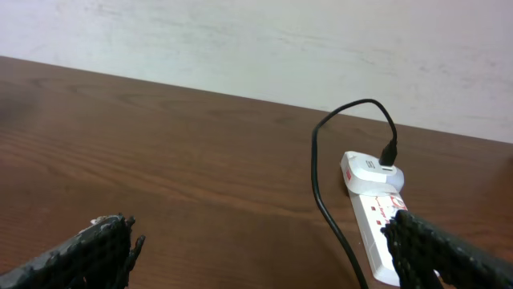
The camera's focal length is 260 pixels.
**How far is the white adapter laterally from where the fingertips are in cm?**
15.0 centimeters to the right

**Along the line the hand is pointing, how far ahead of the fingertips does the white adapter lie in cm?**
20.6 centimeters

